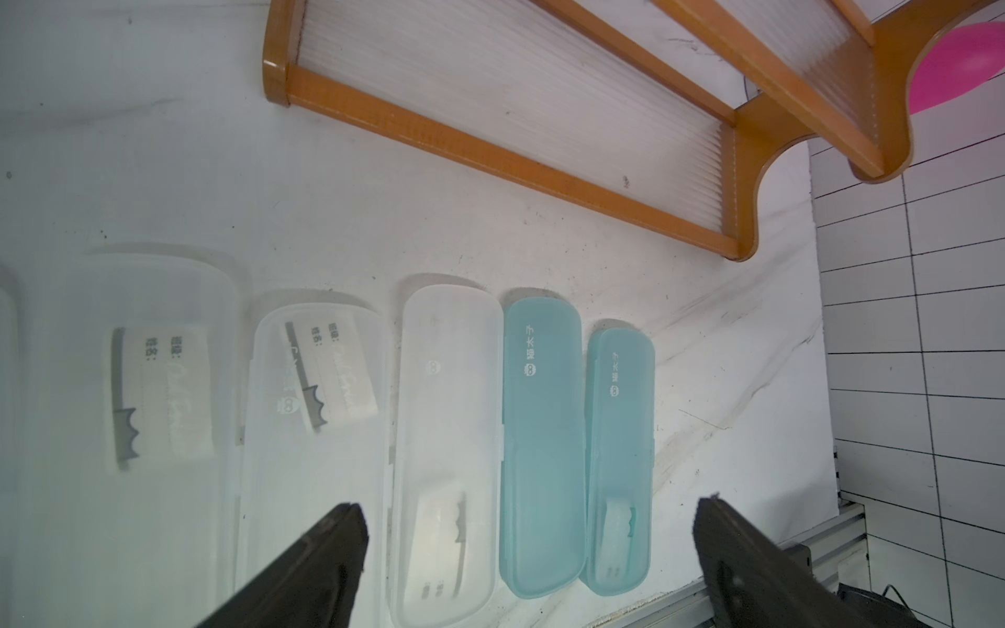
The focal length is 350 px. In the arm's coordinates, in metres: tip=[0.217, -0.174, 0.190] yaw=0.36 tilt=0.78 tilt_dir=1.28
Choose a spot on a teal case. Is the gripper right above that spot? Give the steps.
Teal case: pixel (542, 526)
Where the gripper would land: (387, 422)
Error right in the picture: about 0.118 m
Error up in the picture: about -0.082 m
Picture right, in the arm's axes = (cos(yaw), sin(yaw)) = (cos(0.36), sin(0.36)) = (0.936, 0.352)
Picture up, in the arm's axes = (-sin(yaw), cos(yaw)) = (-0.352, 0.936)
Move = error right * picture right + error up * picture up = 0.118 * (0.936, 0.352) + (-0.082) * (-0.352, 0.936) = (0.139, -0.035) m
Goal = tip + move = (0.217, -0.174) + (0.139, -0.035) = (0.356, -0.209) m
Length of the move = sqrt(0.139^2 + (-0.035)^2) = 0.143 m
Lined up (within 0.02 m)? 0.143 >= 0.02, so no
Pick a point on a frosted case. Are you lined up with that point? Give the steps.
Frosted case: pixel (445, 519)
Where the gripper would land: (387, 422)
Error right in the picture: about 0.043 m
Error up in the picture: about -0.067 m
Picture right, in the arm's axes = (cos(yaw), sin(yaw)) = (cos(0.36), sin(0.36)) = (0.936, 0.352)
Picture up, in the arm's axes = (-sin(yaw), cos(yaw)) = (-0.352, 0.936)
Move = error right * picture right + error up * picture up = 0.043 * (0.936, 0.352) + (-0.067) * (-0.352, 0.936) = (0.064, -0.048) m
Goal = tip + move = (0.217, -0.174) + (0.064, -0.048) = (0.281, -0.222) m
Length of the move = sqrt(0.064^2 + (-0.048)^2) = 0.080 m
Lined up (within 0.02 m)? 0.080 >= 0.02, so no
